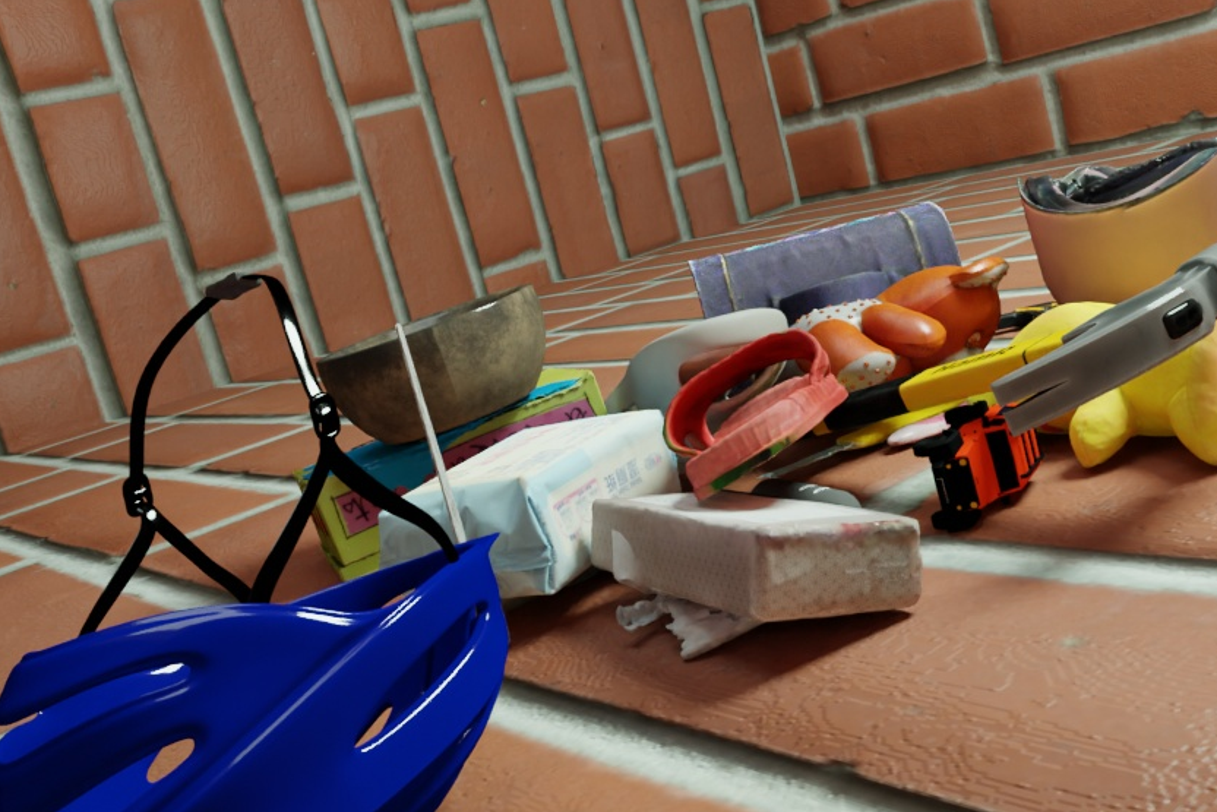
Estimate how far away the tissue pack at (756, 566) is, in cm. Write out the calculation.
Edges: (591, 562), (919, 528)
Physical span across the view ≈ 16.4 cm
Apparent span = sqrt((919 - 591)^2 + (562 - 528)^2) = 330 px
Focal length ≈ 1340 px
Depth = focal length * physical span / apparent span = 1340 * 16.4 / 330 = 66.6 cm
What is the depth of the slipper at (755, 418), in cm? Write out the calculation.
Edges: (672, 450), (826, 353)
Physical span across the view ≈ 10.3 cm
Apparent span = sqrt((826 - 672)^2 + (450 - 353)^2) = 182 px
Depth = focal length * physical span / apparent span = 1340 * 10.3 / 182 = 75.8 cm
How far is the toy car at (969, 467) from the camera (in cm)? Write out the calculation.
Edges: (932, 474), (1039, 446)
Physical span across the view ≈ 6.0 cm
Apparent span = sqrt((1039 - 932)^2 + (474 - 446)^2) = 111 px
Depth = focal length * physical span / apparent span = 1340 * 6.0 / 111 = 72.4 cm
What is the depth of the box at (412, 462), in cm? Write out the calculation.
Edges: (322, 550), (586, 369)
Physical span across the view ≈ 23.6 cm
Apparent span = sqrt((586 - 322)^2 + (550 - 369)^2) = 320 px
Depth = focal length * physical span / apparent span = 1340 * 23.6 / 320 = 98.8 cm
